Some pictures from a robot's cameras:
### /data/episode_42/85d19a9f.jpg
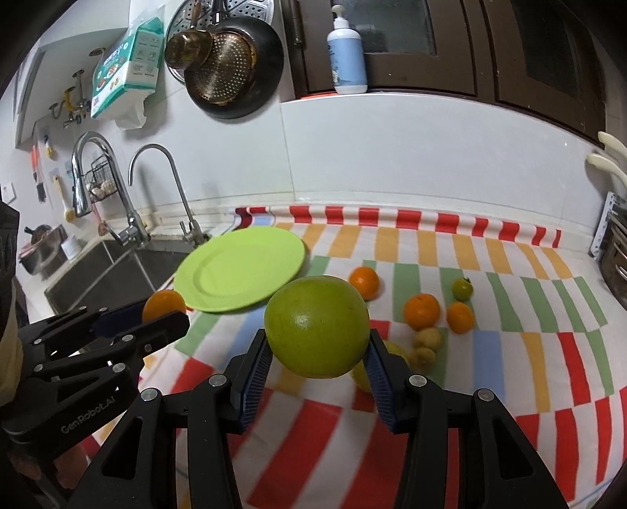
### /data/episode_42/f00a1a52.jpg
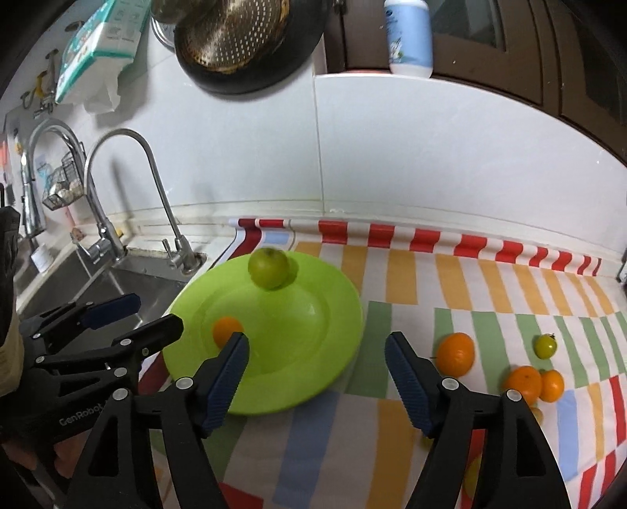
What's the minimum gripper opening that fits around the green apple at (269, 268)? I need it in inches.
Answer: 2.0 inches
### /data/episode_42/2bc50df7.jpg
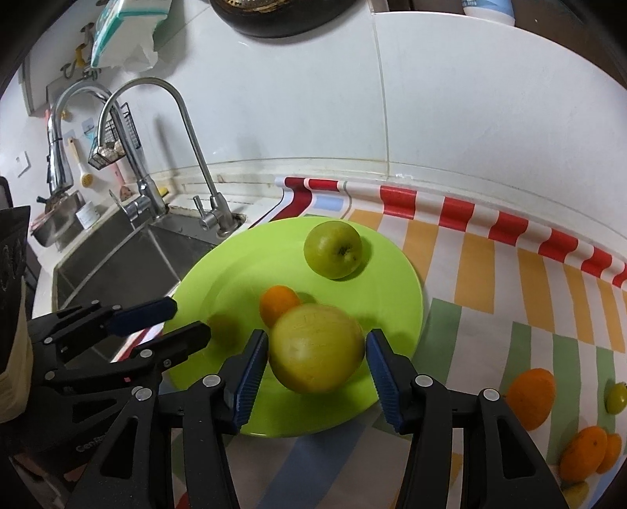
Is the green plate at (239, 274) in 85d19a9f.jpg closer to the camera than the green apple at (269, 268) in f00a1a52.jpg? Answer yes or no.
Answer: No
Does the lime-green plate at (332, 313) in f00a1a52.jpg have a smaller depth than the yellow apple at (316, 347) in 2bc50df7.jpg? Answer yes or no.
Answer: No
